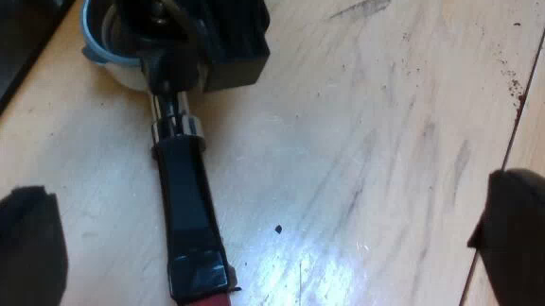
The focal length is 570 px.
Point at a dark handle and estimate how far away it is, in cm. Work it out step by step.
Location: (198, 265)
Edges: (166, 221), (214, 216)
Span in the image = √((214 - 166)² + (221 - 216)²) = 48 px
Real span ≈ 2.2 cm
Depth = focal length · real span / span in the image = 570 · 2.2 / 48 = 26.1 cm
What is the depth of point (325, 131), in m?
0.31
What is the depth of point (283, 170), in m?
0.30
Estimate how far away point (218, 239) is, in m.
0.26
